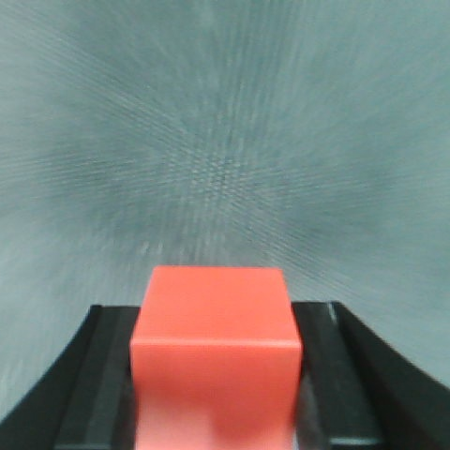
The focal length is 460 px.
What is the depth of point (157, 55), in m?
0.122
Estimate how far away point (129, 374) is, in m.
0.088
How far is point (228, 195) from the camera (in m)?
0.136
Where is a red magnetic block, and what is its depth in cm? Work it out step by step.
Pixel: (217, 342)
Edge pixels: (131, 358), (300, 358)
Apparent size = 300 - 131 = 169 px
Actual size ≈ 3.2 cm
Distance from the camera = focal length · actual size / apparent size = 460 · 3.2 / 169 = 8.7 cm
